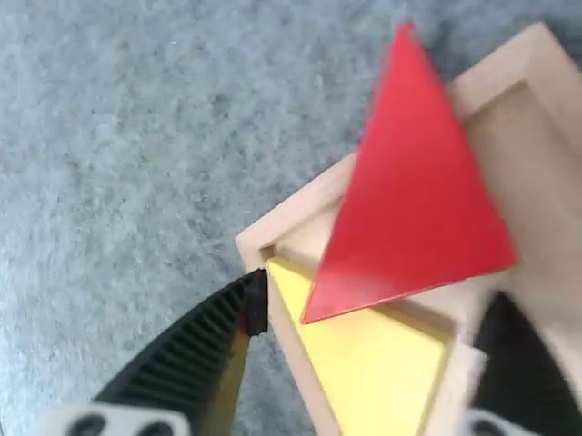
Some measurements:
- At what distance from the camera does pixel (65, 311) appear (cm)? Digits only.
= 27.1
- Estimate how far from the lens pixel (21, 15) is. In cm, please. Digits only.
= 27.0
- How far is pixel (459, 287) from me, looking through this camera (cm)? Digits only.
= 12.3
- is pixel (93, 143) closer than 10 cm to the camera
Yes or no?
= No.
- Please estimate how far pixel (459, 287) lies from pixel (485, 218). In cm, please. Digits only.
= 2.3
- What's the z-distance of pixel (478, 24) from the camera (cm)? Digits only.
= 11.7
